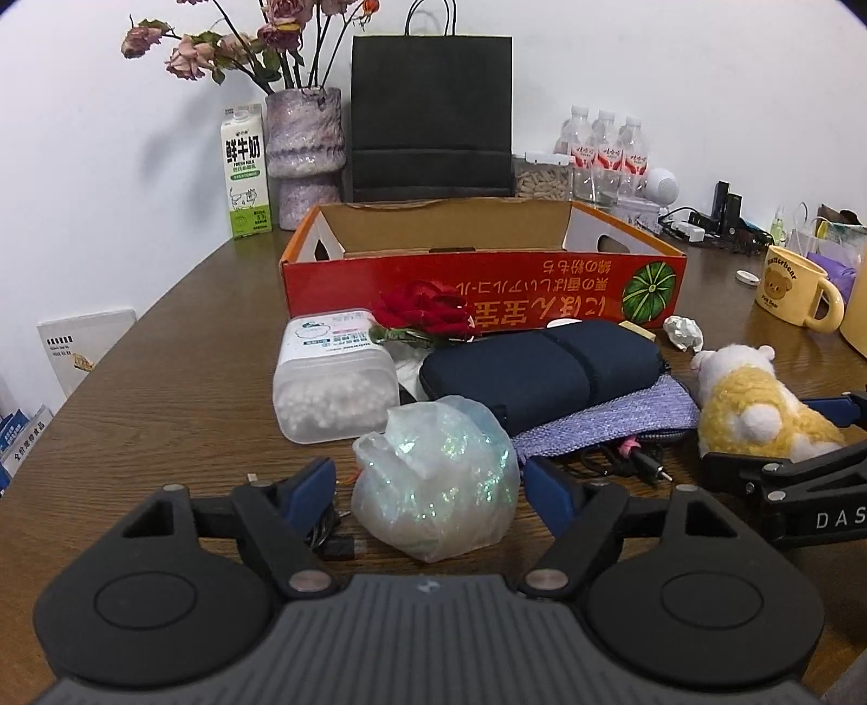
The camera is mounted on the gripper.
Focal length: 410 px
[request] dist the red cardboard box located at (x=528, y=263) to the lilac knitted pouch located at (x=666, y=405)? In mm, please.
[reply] 135 millimetres
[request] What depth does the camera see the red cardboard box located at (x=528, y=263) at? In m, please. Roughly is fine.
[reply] 0.27 metres
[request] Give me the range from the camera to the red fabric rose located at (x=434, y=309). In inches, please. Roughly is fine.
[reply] 8 inches
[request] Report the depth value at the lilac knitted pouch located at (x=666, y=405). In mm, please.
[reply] 195 millimetres
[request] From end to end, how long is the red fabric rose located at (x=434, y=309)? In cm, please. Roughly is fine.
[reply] 5 centimetres
